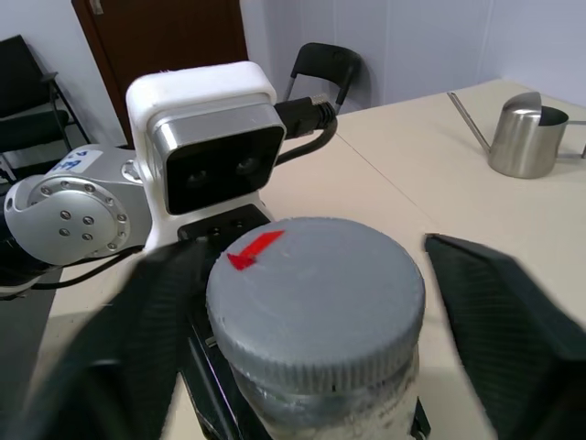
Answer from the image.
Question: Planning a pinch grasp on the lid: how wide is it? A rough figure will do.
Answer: roughly 4 centimetres

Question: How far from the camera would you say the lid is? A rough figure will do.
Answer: roughly 7 centimetres

